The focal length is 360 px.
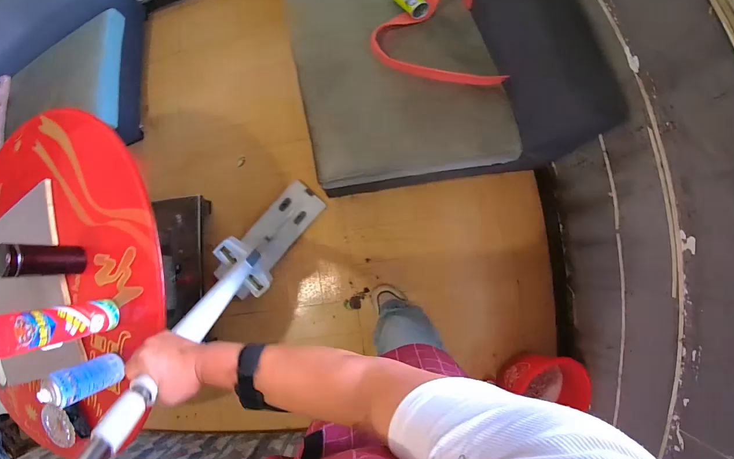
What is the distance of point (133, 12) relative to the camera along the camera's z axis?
117.6 centimetres

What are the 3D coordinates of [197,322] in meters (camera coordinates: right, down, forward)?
(-0.276, 0.151, 0.521)

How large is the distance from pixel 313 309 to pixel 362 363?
90.4 centimetres

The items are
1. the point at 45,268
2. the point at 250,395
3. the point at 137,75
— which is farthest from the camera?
the point at 137,75

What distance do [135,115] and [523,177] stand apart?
5.048ft

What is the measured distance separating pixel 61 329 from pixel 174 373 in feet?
0.949

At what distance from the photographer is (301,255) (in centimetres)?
119.4

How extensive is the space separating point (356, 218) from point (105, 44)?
47.45 inches

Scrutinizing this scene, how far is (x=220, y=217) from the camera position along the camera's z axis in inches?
49.04

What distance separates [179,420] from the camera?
1126mm

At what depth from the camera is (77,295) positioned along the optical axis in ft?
1.876

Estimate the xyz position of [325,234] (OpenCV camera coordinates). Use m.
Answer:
(-0.139, 0.018, 1.192)

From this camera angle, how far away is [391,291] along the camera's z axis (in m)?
1.155

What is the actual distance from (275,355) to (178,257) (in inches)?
34.45

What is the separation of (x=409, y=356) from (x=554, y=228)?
2.717ft

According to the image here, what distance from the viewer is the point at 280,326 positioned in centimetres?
119.0

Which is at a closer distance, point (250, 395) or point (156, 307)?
point (250, 395)

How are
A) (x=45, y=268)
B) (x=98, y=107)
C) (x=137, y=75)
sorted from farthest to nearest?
1. (x=137, y=75)
2. (x=98, y=107)
3. (x=45, y=268)

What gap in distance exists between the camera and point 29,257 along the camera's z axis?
0.553 meters

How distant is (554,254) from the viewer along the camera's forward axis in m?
1.131

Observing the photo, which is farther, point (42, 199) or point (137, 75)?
point (137, 75)

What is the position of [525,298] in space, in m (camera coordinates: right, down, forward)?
(0.571, 0.229, 1.161)

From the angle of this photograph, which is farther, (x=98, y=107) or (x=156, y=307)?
(x=98, y=107)
